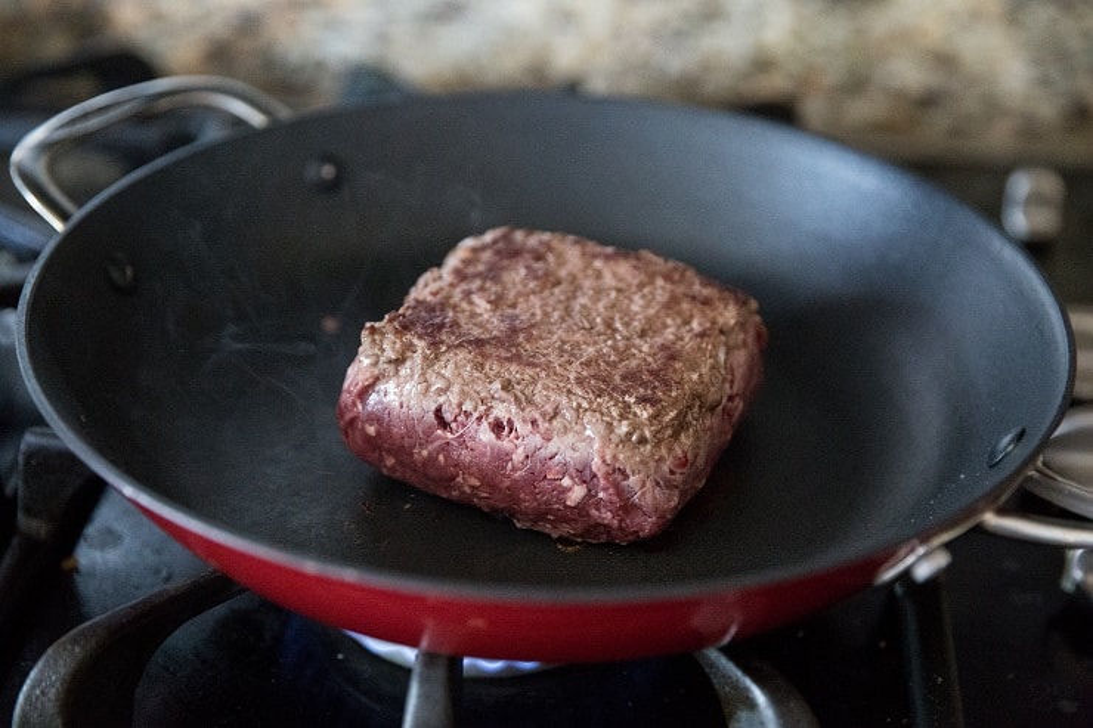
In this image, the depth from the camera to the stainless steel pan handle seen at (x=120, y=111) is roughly 21 inches.
